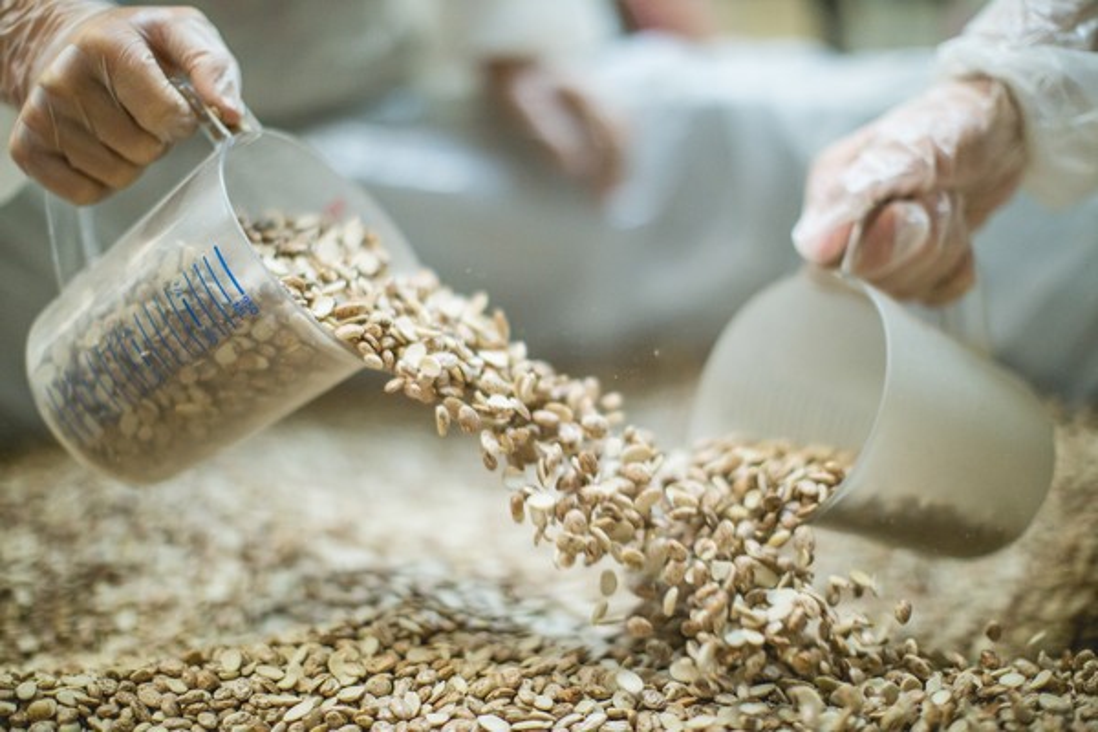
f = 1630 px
Prompt: Does the latex glove at (915, 191) fit in 5 centimeters of space side to side?
Response: No.

Prompt: How distant is the clear plastic pitcher at (191, 315) from the latex glove at (915, 191)? Tell me briefly.
Response: Roughly 30.7 centimeters.

Prompt: What's the range from the camera to the latex glove at (915, 191)? Tell me briefly.
Response: 69.7 centimeters from the camera.

